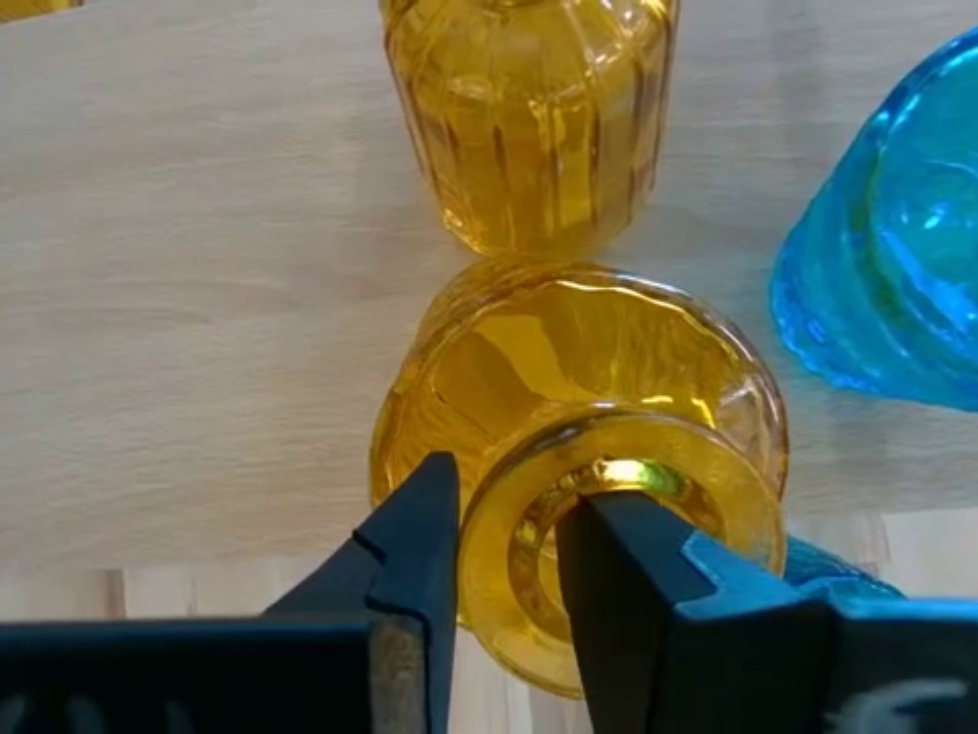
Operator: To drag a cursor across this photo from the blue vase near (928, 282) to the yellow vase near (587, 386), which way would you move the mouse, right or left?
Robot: Left.
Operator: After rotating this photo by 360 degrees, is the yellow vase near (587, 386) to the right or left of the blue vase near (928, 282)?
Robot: Left.
